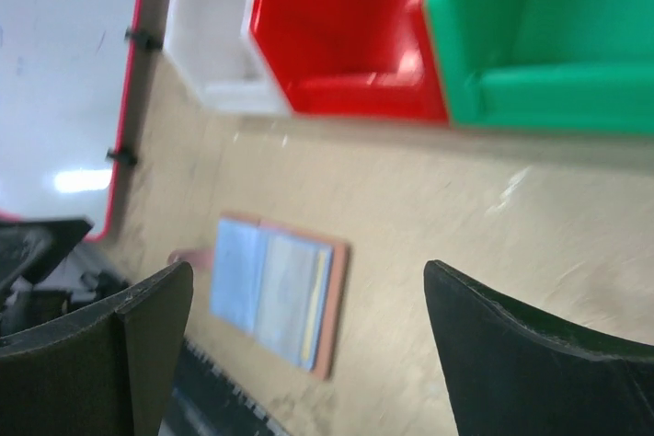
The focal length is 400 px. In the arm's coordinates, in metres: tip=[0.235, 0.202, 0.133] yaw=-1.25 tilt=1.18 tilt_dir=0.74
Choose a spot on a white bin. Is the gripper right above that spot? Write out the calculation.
White bin: at (211, 48)
Going straight down, the gripper lands at: (449, 269)
Error right in the image: about -0.182 m
Error up in the image: about 0.190 m
Image right, in the arm's axes = (cos(yaw), sin(yaw)) = (cos(-1.25), sin(-1.25)) = (0.315, -0.949)
Image up, in the arm's axes = (-sin(yaw), cos(yaw)) = (0.949, 0.315)
Move = error right * image right + error up * image up = -0.182 * (0.315, -0.949) + 0.190 * (0.949, 0.315) = (0.123, 0.233) m
Target = tip + move = (0.235, 0.202) + (0.123, 0.233) = (0.358, 0.435) m
Length of the move = sqrt(0.123^2 + 0.233^2) = 0.263 m
Lined up (within 0.02 m)? 0.263 >= 0.02, so no
